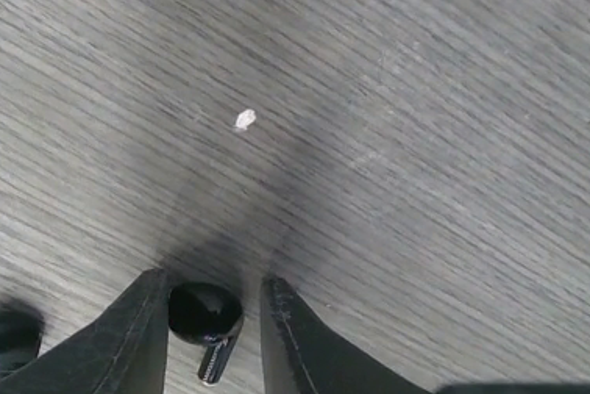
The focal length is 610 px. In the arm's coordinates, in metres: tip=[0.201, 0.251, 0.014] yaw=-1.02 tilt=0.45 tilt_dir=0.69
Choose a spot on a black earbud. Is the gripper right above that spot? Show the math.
Black earbud: at (202, 310)
Where the gripper would land: (211, 291)
Offset right in the picture ≈ -0.001 m
Offset up in the picture ≈ -0.002 m
Picture right, in the arm's axes = (cos(yaw), sin(yaw)) = (cos(-1.02), sin(-1.02)) = (0.523, -0.852)
Picture up, in the arm's axes = (-sin(yaw), cos(yaw)) = (0.852, 0.523)
Move = offset right × picture right + offset up × picture up = -0.001 × (0.523, -0.852) + (-0.002) × (0.852, 0.523) = (-0.002, 0.000) m
Target = tip + move = (0.201, 0.251) + (-0.002, 0.000) = (0.199, 0.251) m
Distance to move = √((-0.002)² + 0.000²) = 0.002 m
Lined up (within 0.02 m)? 0.002 < 0.02, so yes
